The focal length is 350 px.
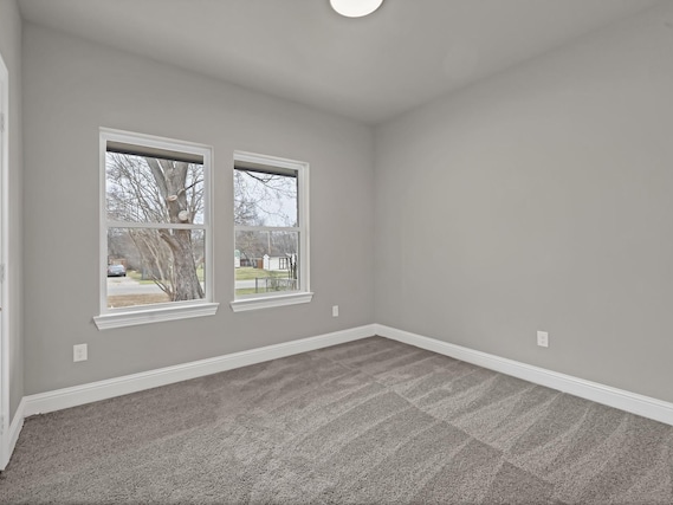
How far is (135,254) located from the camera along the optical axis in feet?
9.47

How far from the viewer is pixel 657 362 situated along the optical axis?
2.41m

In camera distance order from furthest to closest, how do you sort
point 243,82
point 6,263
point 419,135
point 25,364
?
point 419,135
point 243,82
point 25,364
point 6,263

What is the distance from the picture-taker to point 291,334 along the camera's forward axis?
148 inches

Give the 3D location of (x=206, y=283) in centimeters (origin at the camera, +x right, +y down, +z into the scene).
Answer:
(-120, 28, 323)

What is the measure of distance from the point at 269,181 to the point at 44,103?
188 centimetres

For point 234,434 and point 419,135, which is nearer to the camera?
point 234,434

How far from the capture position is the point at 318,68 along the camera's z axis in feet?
10.1

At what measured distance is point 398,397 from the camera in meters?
2.69

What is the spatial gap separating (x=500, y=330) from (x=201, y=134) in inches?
127

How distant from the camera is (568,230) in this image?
279 centimetres

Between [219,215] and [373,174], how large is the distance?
2.10 m

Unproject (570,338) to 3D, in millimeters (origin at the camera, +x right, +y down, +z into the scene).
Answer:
(1829, 676, 2808)

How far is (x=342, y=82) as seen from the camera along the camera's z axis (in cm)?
334

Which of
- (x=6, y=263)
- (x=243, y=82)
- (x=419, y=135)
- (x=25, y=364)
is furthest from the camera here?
(x=419, y=135)

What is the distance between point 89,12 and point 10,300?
1910 mm

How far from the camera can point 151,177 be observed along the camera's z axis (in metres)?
2.99

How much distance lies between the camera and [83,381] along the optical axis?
2.57 meters

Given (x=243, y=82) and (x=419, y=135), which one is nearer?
(x=243, y=82)

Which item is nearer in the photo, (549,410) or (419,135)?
(549,410)

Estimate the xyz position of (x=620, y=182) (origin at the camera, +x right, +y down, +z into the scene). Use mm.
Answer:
(1993, -490, 2532)

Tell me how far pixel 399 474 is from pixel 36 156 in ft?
9.98

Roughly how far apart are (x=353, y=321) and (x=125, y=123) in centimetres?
305
